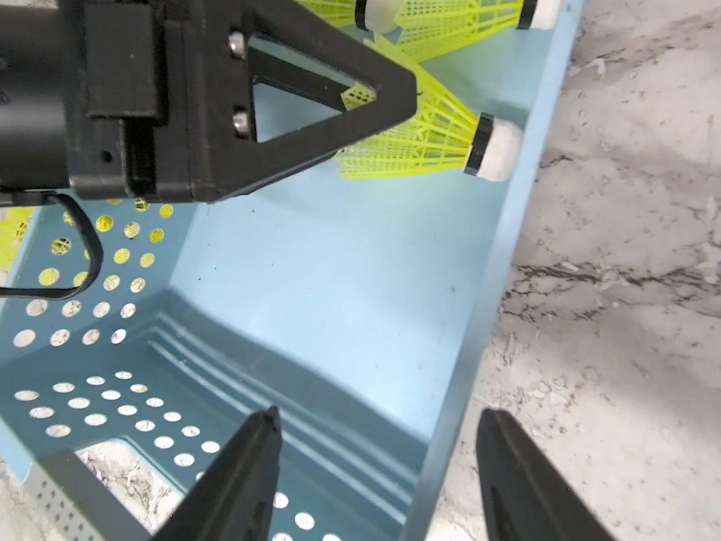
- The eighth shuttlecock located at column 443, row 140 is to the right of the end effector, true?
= Yep
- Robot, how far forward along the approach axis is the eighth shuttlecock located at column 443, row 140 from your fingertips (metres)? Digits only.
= 0.100
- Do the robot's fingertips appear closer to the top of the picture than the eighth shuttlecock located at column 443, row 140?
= Nope
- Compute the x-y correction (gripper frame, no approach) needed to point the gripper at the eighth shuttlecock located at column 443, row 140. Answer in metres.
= 0.031 right and 0.040 up
